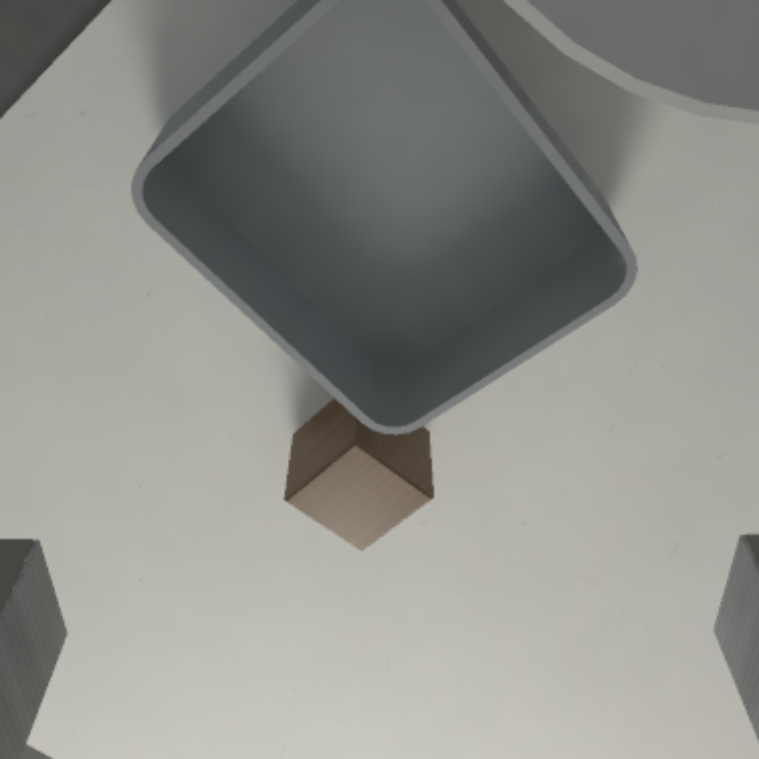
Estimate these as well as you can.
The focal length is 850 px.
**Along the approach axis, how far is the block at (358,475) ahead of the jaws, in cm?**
12.1 centimetres

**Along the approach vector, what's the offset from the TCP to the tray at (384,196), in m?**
0.151 metres

